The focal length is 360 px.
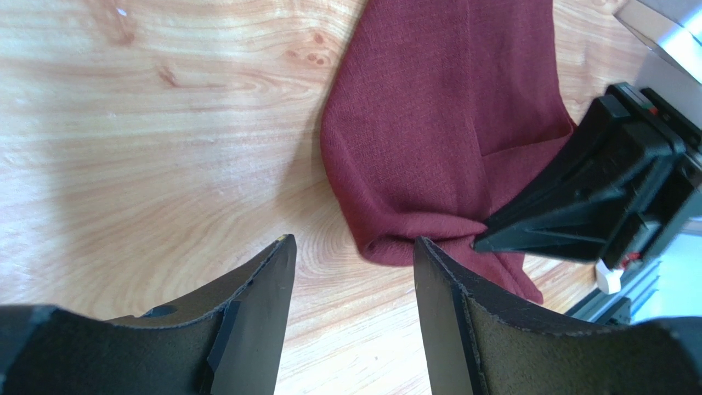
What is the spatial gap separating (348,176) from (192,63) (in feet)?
0.299

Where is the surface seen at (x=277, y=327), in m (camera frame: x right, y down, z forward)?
(-0.025, 0.041, 0.116)

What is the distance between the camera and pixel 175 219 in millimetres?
154

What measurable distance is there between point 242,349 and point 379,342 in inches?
6.94

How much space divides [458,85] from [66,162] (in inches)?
8.95

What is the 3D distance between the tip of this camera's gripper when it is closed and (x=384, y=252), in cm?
6.2

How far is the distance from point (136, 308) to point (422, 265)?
120mm

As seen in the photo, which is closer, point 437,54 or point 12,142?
point 12,142

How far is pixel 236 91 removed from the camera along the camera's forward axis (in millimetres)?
164

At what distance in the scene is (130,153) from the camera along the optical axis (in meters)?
0.141

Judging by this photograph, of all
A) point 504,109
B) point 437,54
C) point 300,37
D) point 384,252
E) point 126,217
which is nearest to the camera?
point 126,217

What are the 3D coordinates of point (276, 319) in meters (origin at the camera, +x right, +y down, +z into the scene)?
(-0.025, 0.038, 0.113)

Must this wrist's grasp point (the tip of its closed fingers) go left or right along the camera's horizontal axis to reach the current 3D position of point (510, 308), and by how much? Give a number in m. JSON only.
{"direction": "right", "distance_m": 0.034}

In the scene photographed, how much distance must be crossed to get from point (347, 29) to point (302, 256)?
128mm

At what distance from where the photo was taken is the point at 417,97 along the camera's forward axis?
233 millimetres

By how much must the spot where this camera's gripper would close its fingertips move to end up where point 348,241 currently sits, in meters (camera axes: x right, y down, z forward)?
(-0.004, 0.006, 0.065)

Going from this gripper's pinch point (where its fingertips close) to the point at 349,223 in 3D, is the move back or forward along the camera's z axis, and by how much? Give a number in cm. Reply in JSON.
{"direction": "forward", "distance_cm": 4.9}

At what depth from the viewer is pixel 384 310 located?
240 millimetres

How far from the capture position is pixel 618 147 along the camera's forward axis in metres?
0.186

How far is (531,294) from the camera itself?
32.9 centimetres

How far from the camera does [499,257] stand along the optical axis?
0.291 m

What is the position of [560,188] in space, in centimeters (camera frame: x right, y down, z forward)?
(12.6, -0.7, 21.8)

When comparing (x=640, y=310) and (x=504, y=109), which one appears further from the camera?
(x=640, y=310)

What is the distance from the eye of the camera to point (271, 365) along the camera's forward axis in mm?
108

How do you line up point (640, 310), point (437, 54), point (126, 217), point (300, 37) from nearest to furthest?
point (126, 217)
point (300, 37)
point (437, 54)
point (640, 310)

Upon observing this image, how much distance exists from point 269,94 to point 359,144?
59mm
